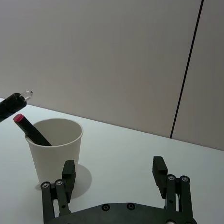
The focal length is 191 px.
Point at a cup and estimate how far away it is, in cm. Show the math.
Location: (57, 159)
Endpoints: (32, 156), (80, 141)
Apparent size = sqrt((80 - 32)^2 + (156 - 141)^2) = 50 px
True size: about 7.7 cm
Depth = focal length * true size / apparent size = 191 * 7.7 / 50 = 29.4 cm
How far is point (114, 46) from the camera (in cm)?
47.3
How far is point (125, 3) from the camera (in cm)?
42.6
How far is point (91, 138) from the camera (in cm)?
49.5
